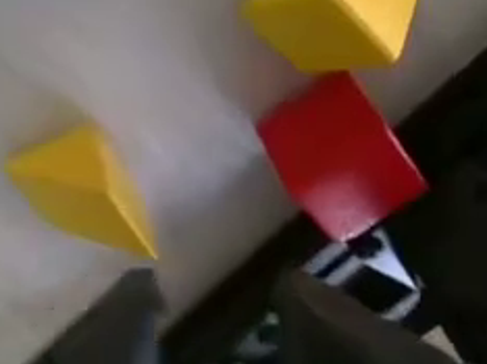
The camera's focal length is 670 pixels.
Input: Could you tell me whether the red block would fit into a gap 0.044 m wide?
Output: Yes
